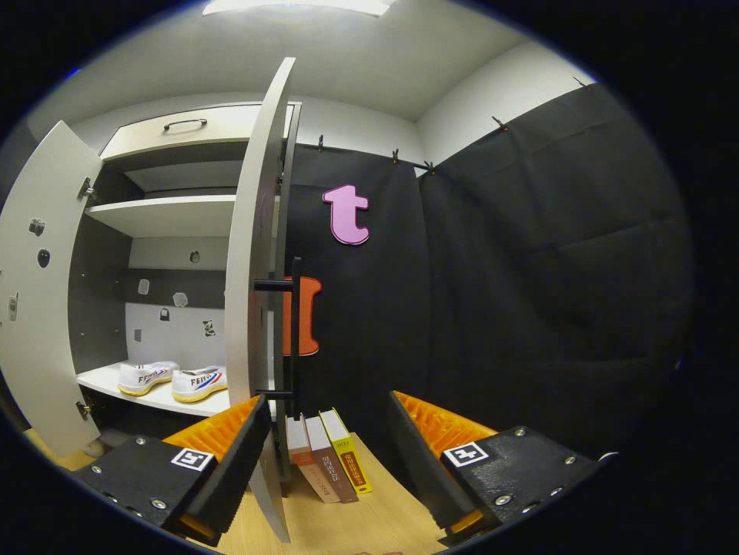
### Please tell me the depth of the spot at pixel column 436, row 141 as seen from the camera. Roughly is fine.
Approximately 1816 millimeters.

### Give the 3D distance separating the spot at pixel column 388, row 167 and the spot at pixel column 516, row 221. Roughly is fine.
Approximately 673 millimeters.

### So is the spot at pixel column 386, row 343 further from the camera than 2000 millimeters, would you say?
No.

